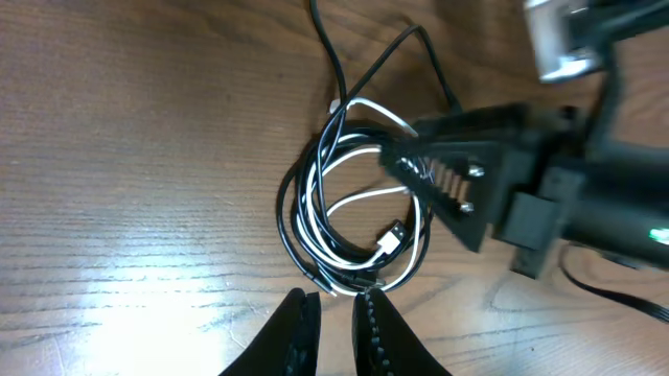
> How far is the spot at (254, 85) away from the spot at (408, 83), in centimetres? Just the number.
12
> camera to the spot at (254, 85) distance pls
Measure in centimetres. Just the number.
22
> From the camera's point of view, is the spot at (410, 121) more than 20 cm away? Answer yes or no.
Yes
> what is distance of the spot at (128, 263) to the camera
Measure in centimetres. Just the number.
21
